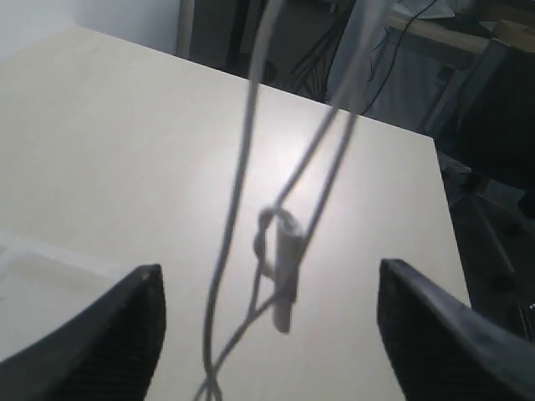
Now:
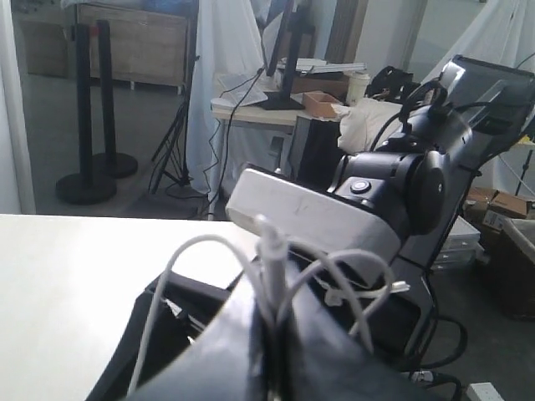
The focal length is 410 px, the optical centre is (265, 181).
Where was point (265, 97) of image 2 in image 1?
[451, 14]
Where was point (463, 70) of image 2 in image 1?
out of view
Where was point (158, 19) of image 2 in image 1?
out of view
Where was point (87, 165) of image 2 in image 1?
[232, 60]
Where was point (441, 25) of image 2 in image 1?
out of view
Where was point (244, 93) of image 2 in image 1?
[425, 6]
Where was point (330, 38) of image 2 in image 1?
out of view
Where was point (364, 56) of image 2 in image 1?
out of view
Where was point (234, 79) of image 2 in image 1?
out of view
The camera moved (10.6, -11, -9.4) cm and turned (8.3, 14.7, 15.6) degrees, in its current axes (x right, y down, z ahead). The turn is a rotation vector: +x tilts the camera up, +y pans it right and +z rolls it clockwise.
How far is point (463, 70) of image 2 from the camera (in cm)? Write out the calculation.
In image 1: out of view, so can't triangulate
Estimated depth ≈ 41.2 cm
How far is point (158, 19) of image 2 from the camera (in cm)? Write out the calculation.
In image 1: out of view, so can't triangulate
Estimated depth ≈ 420.4 cm
